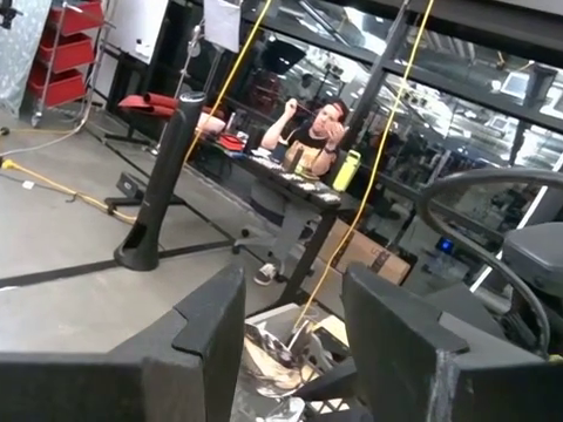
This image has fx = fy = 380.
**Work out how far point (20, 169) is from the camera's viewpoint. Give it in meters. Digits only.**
2.43

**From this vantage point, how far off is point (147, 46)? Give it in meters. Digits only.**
3.44

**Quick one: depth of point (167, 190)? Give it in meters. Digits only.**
1.95

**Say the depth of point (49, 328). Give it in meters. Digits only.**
1.40

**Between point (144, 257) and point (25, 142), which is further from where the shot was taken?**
point (25, 142)

